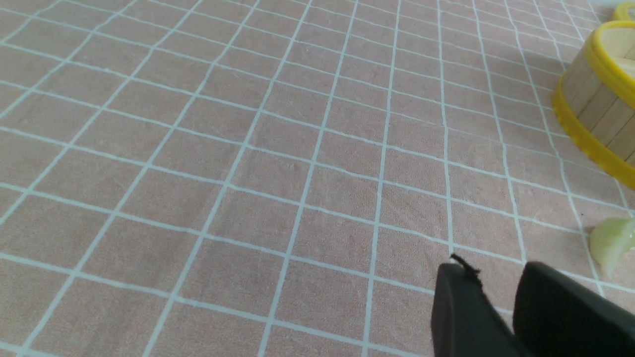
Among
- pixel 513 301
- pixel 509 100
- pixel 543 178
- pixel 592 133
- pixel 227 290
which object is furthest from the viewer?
pixel 509 100

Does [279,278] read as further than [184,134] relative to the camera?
No

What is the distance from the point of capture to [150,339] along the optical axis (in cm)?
20.2

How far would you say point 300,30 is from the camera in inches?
16.87

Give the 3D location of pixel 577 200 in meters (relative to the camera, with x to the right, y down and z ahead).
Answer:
(0.192, 0.012, 0.336)

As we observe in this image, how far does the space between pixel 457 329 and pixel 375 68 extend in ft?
1.144

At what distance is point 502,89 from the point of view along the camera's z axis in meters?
0.431

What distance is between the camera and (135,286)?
0.217 metres

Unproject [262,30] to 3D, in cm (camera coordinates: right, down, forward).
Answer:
(-5.3, -14.1, 41.4)

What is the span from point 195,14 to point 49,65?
0.139 metres

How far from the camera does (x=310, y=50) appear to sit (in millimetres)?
407

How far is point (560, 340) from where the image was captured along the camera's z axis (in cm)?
9.4

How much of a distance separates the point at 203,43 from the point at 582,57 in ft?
1.097

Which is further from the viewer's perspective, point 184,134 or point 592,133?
point 592,133

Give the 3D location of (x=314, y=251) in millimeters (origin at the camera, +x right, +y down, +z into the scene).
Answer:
(-3, 38, 254)

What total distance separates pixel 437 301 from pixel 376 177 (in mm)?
194

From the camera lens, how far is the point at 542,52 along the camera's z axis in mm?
511

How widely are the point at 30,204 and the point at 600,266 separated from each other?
34.3 centimetres

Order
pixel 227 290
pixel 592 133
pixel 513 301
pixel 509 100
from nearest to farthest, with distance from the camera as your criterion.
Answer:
1. pixel 513 301
2. pixel 227 290
3. pixel 592 133
4. pixel 509 100

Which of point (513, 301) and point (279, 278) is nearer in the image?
point (513, 301)

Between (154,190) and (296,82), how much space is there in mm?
158

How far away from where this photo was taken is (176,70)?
0.345 metres

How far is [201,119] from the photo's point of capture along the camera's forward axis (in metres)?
0.312
